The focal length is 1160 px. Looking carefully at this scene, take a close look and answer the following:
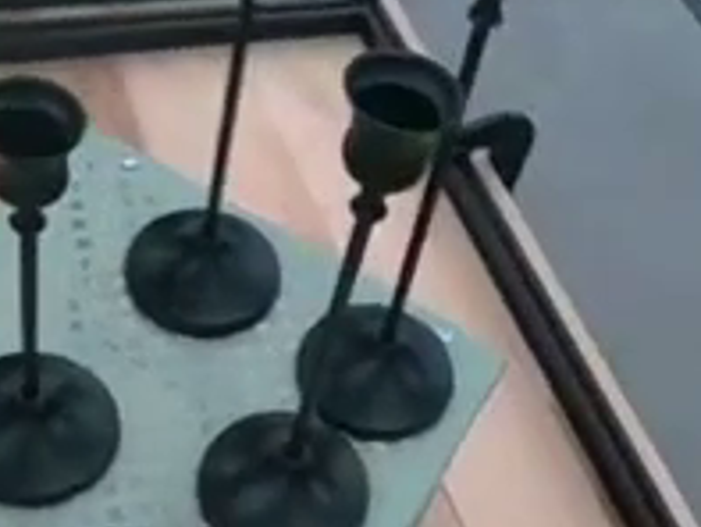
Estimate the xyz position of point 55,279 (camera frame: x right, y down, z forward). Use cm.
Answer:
(-12.7, 0.8, 49.7)

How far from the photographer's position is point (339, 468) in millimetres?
449

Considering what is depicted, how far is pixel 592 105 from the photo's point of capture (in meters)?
2.367

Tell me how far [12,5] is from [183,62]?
0.126 metres

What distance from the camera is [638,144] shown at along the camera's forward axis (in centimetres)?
231.6

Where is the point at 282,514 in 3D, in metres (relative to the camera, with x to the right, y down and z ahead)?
(-0.026, 0.096, 0.431)

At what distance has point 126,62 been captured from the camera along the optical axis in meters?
0.835

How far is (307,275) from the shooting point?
1.721ft

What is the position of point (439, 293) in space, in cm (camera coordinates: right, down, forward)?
(5.7, 2.1, 74.8)

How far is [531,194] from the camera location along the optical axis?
214.9 centimetres

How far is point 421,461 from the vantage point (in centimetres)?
47.5

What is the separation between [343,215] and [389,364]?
0.311 m

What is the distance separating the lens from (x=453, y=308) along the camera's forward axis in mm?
743

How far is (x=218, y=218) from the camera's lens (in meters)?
0.491
